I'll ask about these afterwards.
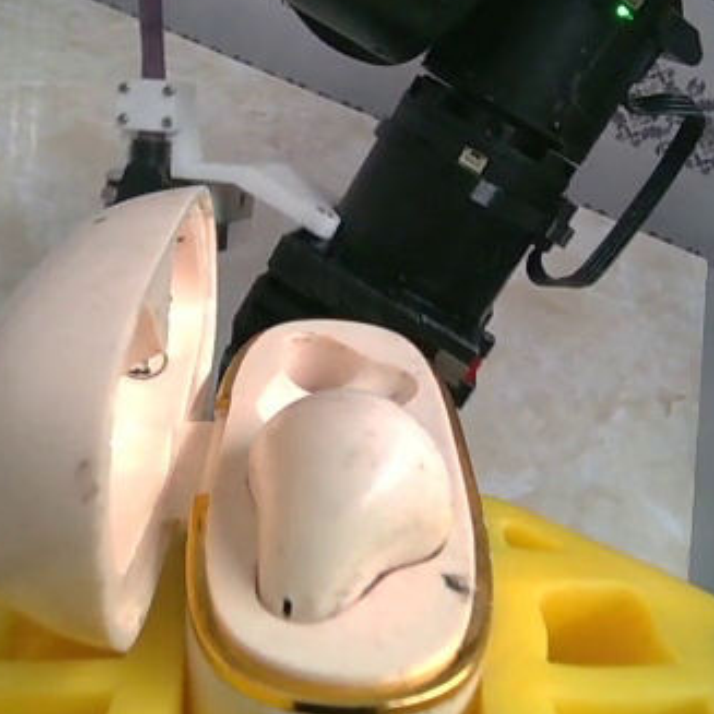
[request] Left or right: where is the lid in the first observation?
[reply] Left
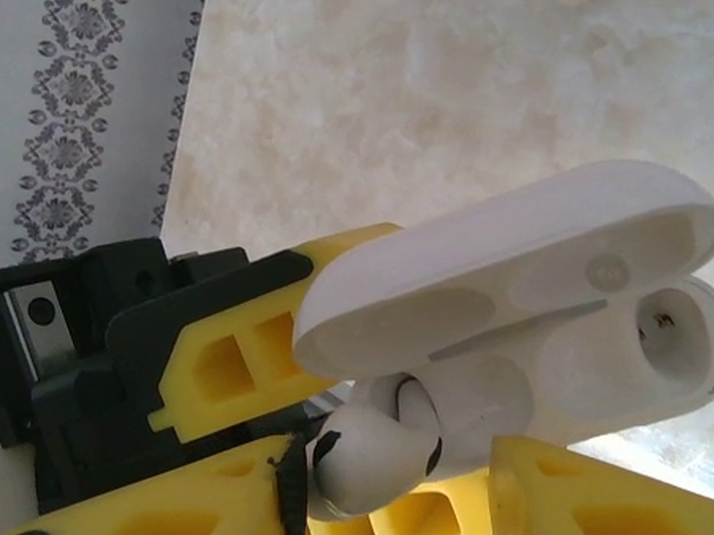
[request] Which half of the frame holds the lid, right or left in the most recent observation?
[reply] Right
